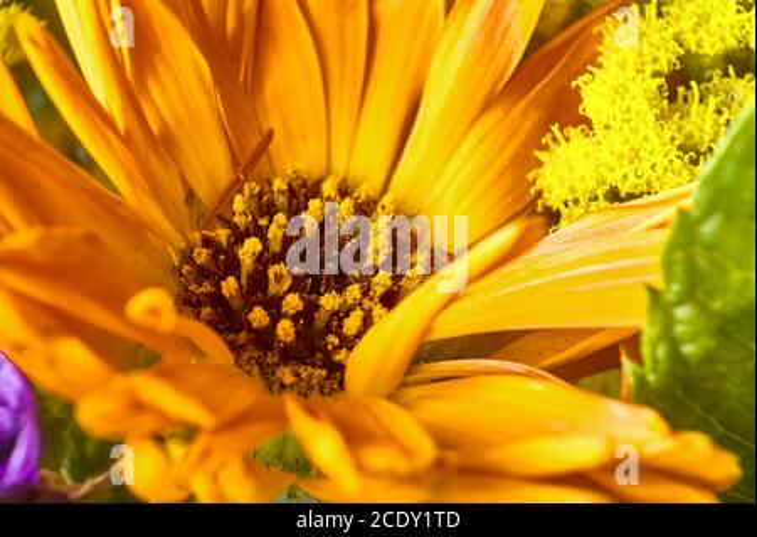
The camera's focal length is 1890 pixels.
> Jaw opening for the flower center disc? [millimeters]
15 millimeters
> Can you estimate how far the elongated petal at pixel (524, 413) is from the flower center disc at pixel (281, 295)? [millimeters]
22 millimeters
